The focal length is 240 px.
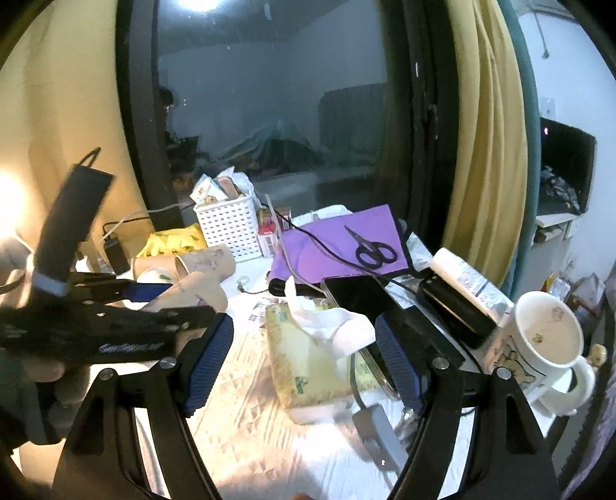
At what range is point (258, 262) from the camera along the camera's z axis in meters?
0.412

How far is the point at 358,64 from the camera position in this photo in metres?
0.622

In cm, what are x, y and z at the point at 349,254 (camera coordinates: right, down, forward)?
(6.5, 0.3, 34.6)

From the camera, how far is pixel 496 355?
0.520ft

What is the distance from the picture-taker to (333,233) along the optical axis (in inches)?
15.30

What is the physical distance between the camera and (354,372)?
17.2 cm

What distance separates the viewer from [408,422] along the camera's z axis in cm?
15.7

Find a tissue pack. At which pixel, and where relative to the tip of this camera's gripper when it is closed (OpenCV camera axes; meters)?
(312,358), offset (0.005, 0.052, 0.055)

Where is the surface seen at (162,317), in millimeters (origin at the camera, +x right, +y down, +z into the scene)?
(-91, 42, 129)

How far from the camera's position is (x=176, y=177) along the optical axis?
18.16 inches

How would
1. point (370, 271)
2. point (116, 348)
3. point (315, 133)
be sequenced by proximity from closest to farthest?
point (116, 348) → point (370, 271) → point (315, 133)

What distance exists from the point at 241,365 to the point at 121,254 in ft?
1.108

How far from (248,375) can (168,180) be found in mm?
428

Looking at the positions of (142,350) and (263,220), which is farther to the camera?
(263,220)

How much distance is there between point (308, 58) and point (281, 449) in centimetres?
83.6

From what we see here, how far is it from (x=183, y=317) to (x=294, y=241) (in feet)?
0.834

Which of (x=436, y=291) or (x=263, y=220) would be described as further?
(x=263, y=220)

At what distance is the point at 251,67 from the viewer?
0.459m
